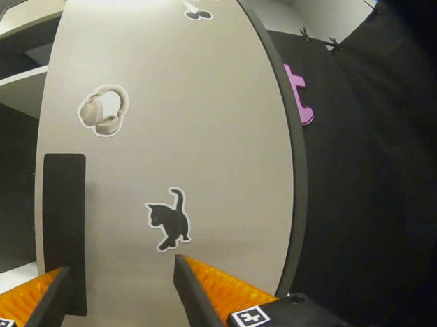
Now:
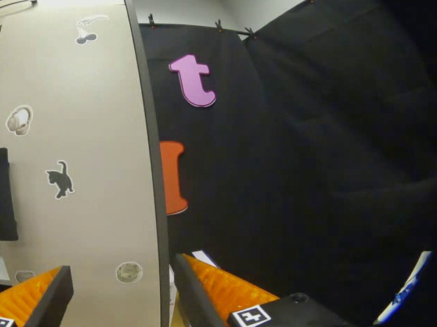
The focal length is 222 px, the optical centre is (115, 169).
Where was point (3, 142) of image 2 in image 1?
[75, 145]
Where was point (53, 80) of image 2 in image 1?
[155, 61]
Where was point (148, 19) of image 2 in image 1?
hidden
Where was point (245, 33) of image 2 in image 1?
[331, 43]
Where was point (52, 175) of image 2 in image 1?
[147, 207]
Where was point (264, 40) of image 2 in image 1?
[350, 52]
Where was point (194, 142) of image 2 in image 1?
hidden
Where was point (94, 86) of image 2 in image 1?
[217, 76]
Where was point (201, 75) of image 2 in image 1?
[298, 88]
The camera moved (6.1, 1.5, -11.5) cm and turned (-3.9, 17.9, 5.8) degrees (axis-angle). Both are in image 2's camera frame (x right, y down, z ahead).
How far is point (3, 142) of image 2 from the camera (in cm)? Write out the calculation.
Same point in image 1: (75, 145)
Lens distortion: too large to triangulate
Depth ≈ 30.4 cm
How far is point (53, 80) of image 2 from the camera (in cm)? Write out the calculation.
Same point in image 1: (155, 61)
Lens distortion: too large to triangulate
Depth ≈ 31.6 cm
